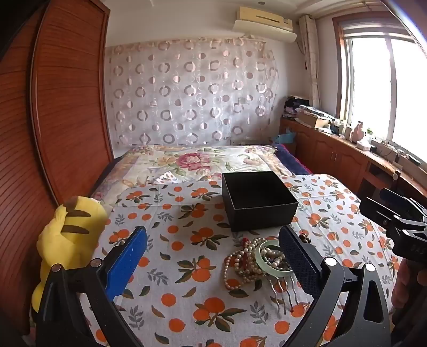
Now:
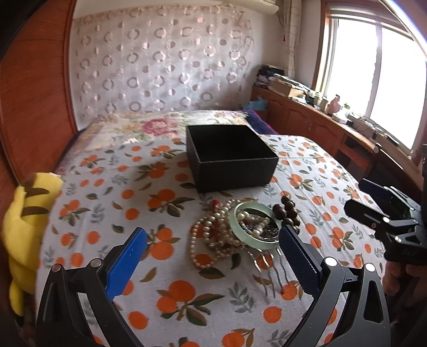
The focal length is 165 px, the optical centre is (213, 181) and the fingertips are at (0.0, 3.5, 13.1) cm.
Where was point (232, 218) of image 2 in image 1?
[257, 253]
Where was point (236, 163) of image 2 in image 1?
[264, 209]
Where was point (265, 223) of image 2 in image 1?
[283, 257]
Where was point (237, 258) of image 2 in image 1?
[259, 283]
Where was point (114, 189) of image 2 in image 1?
[161, 224]
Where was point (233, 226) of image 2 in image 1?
[257, 259]
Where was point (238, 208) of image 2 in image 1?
[263, 245]
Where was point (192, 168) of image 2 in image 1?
[227, 210]
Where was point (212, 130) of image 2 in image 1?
[244, 178]
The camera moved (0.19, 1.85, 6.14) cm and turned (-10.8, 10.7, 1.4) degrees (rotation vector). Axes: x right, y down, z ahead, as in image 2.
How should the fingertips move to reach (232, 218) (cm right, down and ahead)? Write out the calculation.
In image 1: (257, 253)
Lens distortion: small
Without the rotation = (257, 253) rotated by (10.8, -10.7, -1.4) degrees = (225, 216)
Disparity in x = 225 − 232 = -7 px, too small to triangulate
Depth by eye ≈ 17.7 cm
Right of the camera = (x − centre x) × depth ÷ focal length = (232 − 213) × 17.7 ÷ 165 = 2.0 cm
Down from the camera = (y − centre y) × depth ÷ focal length = (218 − 181) × 17.7 ÷ 165 = 4.0 cm
Offset = (right, down, depth) − fingertips = (2.0, 4.0, 17.7) − (0.0, 3.5, 13.1) = (2.0, 0.5, 4.6) cm
Would the fingertips close on that exact spot? no
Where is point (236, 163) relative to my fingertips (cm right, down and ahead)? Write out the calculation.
In image 1: (264, 209)
Lens distortion: too large to triangulate
Depth by eye ≈ 22.4 cm
Right of the camera = (x − centre x) × depth ÷ focal length = (236 − 213) × 22.4 ÷ 165 = 3.1 cm
Down from the camera = (y − centre y) × depth ÷ focal length = (163 − 181) × 22.4 ÷ 165 = -2.4 cm
Offset = (right, down, depth) − fingertips = (3.1, -2.4, 22.4) − (0.0, 3.5, 13.1) = (3.1, -5.9, 9.3) cm
Would the fingertips close on that exact spot? no
